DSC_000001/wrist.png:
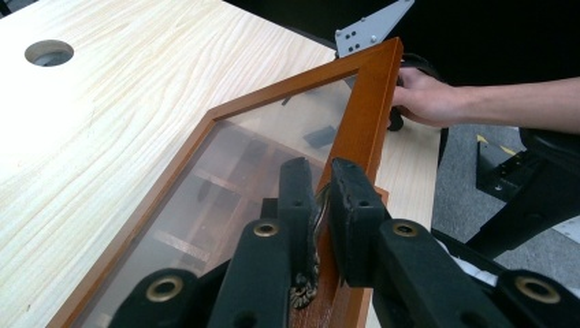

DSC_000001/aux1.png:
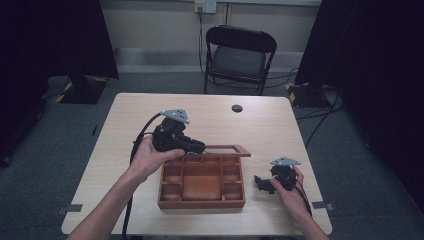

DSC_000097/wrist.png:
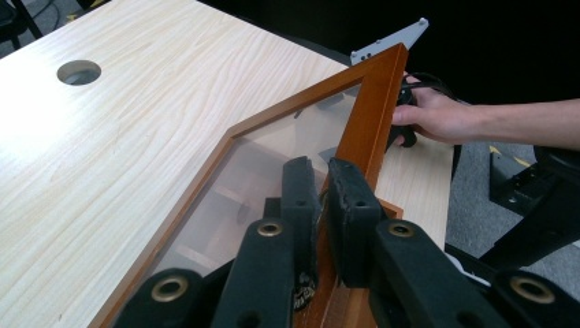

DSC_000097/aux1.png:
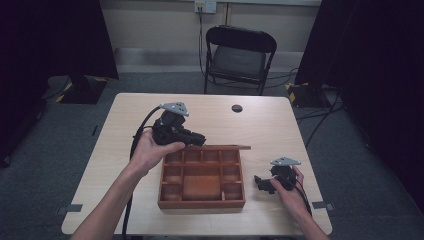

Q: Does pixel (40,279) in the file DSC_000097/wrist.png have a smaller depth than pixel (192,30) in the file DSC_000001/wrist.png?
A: Yes.
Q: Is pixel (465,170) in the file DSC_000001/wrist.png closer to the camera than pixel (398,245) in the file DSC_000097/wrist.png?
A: No.
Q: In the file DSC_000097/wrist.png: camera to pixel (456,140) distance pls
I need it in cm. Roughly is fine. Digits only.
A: 37
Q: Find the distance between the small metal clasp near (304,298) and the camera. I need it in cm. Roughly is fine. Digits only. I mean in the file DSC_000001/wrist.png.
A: 8
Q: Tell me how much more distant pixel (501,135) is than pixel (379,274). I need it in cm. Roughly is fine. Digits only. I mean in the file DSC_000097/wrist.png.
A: 28
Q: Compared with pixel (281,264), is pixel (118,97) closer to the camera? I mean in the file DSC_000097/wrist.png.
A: No.
